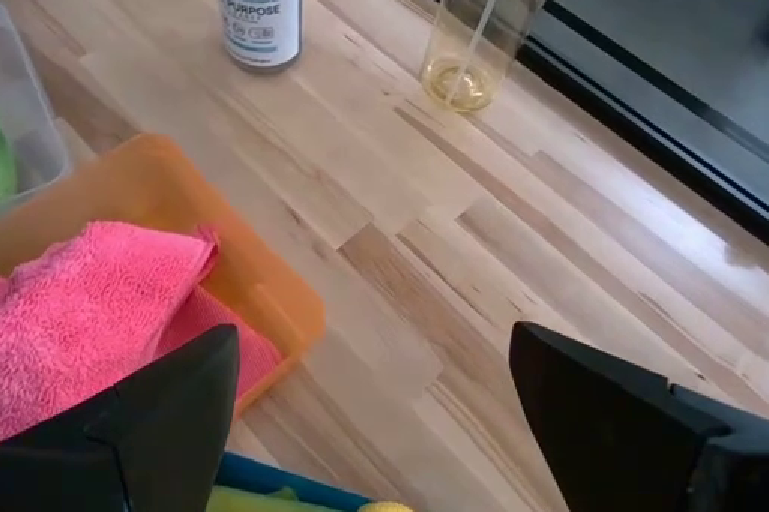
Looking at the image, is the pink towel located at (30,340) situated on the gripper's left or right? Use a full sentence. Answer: With the gripper as reference, the pink towel located at (30,340) sits to the left.
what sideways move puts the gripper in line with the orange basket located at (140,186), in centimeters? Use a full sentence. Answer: The sideways correction needed to align the end effector with the orange basket located at (140,186) is 15.4 cm left.
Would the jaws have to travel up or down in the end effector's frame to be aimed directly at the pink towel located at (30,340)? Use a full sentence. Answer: For pointing at the pink towel located at (30,340), the required vertical shift in the end effector's frame is down.
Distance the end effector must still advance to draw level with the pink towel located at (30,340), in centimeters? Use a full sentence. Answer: For the fingertips to be even with the pink towel located at (30,340), the arm must advance 10.8 cm.
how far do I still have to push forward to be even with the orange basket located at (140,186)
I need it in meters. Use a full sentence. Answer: The axial distance from the jaws to the orange basket located at (140,186) is 0.258 m.
